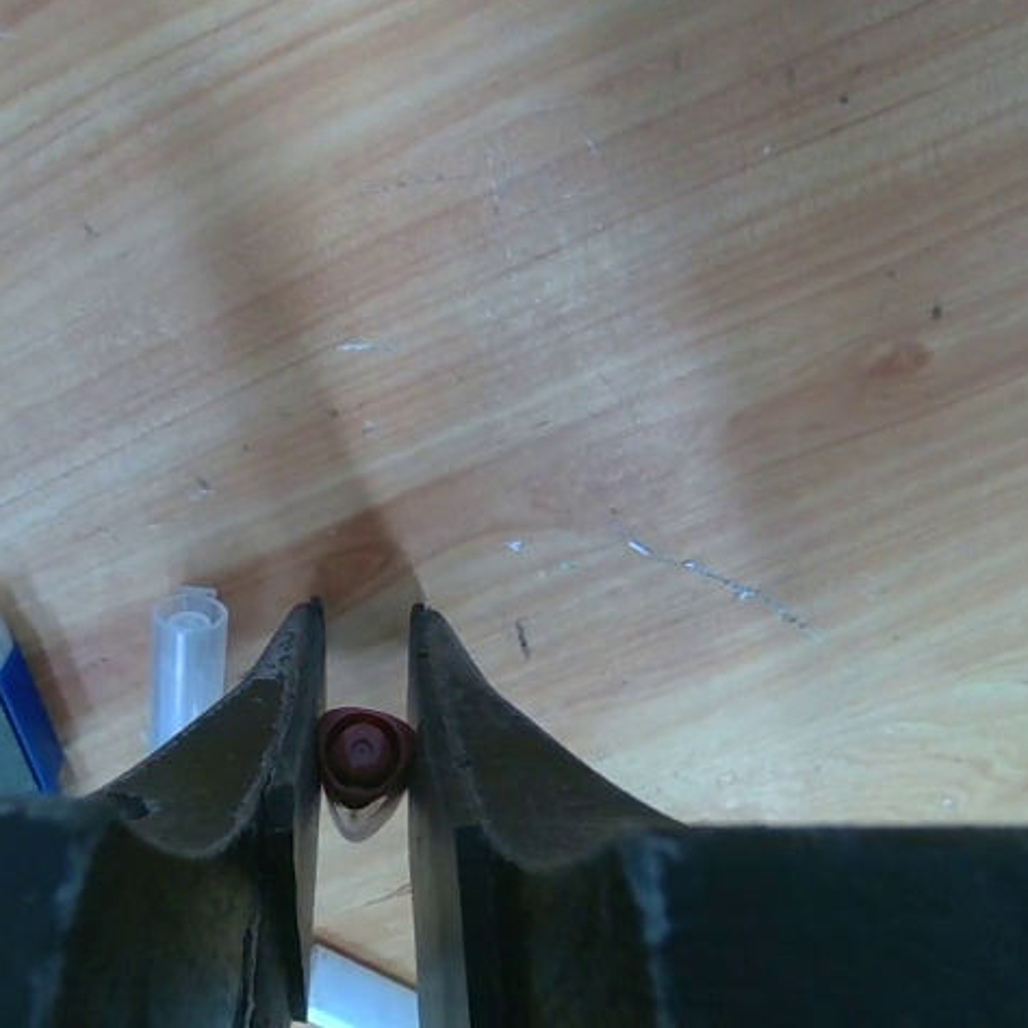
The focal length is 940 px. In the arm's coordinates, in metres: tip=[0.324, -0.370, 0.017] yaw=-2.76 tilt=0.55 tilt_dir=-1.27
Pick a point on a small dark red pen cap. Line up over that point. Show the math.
Small dark red pen cap: pixel (365, 751)
Spot straight below the gripper: (370, 625)
Gap right in the image: about -0.002 m
Gap up in the image: about -0.003 m
Image right, in the arm's axes = (cos(yaw), sin(yaw)) = (cos(-2.76), sin(-2.76)) = (-0.928, -0.372)
Image up, in the arm's axes = (-sin(yaw), cos(yaw)) = (0.372, -0.928)
Move = gap right * image right + gap up * image up = -0.002 * (-0.928, -0.372) + (-0.003) * (0.372, -0.928) = (0.001, 0.004) m
Target = tip + move = (0.324, -0.370) + (0.001, 0.004) = (0.325, -0.366) m
Length of the move = sqrt(0.001^2 + 0.004^2) = 0.004 m
Lined up to begin with (within 0.02 m)? 0.004 < 0.02, so yes
